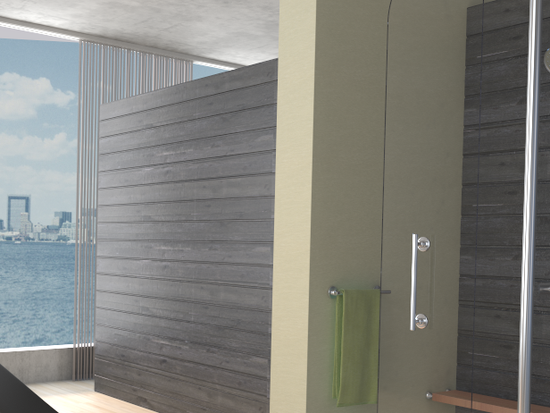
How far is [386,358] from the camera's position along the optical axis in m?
2.59

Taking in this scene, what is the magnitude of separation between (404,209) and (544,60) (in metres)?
0.60

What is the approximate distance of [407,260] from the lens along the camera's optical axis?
8.35 feet

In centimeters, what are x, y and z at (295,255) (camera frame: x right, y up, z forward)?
(8, -18, 290)

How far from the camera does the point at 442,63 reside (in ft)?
8.17

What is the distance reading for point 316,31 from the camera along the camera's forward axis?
2.89 meters

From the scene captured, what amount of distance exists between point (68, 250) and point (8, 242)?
2.57 metres

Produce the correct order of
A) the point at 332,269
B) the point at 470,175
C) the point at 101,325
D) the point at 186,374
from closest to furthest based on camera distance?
the point at 470,175 → the point at 332,269 → the point at 186,374 → the point at 101,325

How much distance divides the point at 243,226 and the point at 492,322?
7.86ft

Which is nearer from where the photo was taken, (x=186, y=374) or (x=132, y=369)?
(x=186, y=374)

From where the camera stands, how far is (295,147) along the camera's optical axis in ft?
9.63

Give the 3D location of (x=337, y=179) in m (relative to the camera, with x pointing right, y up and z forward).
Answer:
(0.23, 0.10, 2.94)

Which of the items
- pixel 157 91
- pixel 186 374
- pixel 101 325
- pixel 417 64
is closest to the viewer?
pixel 417 64

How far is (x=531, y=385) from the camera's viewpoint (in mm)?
2223

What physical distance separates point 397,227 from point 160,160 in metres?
2.92

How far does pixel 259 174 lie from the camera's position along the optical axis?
447 cm

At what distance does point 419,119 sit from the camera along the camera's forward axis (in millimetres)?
2544

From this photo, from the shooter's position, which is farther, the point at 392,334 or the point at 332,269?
the point at 332,269

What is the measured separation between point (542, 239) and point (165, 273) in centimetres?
324

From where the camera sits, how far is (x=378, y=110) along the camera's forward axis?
310 centimetres

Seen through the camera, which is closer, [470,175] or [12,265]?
[470,175]

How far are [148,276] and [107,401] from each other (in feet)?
3.15

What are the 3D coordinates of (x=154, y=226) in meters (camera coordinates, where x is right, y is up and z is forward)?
(-0.81, -0.13, 5.26)
